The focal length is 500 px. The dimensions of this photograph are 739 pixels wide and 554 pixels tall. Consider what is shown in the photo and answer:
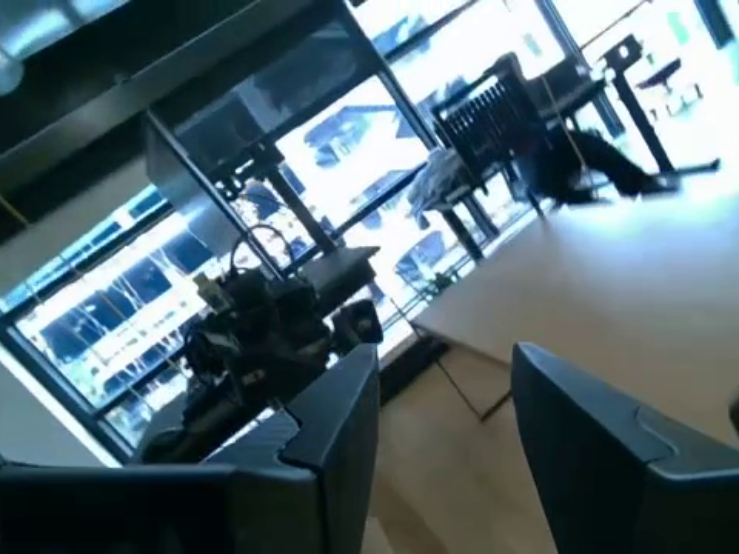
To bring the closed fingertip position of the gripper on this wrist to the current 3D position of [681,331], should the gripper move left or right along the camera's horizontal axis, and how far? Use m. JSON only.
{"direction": "right", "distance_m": 0.137}

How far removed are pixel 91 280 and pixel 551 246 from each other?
3.652 meters

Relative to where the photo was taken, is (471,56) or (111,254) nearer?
(111,254)

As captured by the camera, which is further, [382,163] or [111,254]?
[382,163]

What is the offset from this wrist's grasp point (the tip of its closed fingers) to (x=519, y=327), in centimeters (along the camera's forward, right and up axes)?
(24.5, 9.1, -1.8)

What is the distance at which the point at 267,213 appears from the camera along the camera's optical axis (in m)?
3.694

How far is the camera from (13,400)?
10.730 ft

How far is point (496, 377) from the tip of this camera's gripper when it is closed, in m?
0.533

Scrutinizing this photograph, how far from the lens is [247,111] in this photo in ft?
11.772

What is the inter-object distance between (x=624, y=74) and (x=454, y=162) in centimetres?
115.3

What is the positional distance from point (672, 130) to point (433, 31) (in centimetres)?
195.7

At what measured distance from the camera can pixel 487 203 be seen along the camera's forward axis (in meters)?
3.229

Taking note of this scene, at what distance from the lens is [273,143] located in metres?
3.653

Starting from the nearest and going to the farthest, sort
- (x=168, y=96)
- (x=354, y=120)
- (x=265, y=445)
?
(x=265, y=445) → (x=168, y=96) → (x=354, y=120)

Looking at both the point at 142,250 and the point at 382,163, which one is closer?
the point at 142,250

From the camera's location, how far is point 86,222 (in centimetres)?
343.4

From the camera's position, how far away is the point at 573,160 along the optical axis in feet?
9.580

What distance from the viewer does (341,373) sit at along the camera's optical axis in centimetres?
8.9

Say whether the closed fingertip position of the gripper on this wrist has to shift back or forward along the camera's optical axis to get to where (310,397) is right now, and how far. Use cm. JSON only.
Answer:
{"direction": "back", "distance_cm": 3.0}

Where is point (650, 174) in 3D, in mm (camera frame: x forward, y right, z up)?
(3165, 1871, 682)

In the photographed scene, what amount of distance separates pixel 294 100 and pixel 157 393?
2.305 metres

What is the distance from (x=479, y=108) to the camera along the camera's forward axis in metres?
2.419

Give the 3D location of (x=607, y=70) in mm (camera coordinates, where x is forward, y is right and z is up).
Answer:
(2666, 1328, 1155)

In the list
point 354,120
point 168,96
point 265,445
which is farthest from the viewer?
point 354,120

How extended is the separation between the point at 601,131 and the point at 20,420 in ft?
13.609

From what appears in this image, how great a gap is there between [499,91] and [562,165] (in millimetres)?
755

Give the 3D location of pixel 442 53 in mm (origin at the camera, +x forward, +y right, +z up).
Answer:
(3799, 571, 1731)
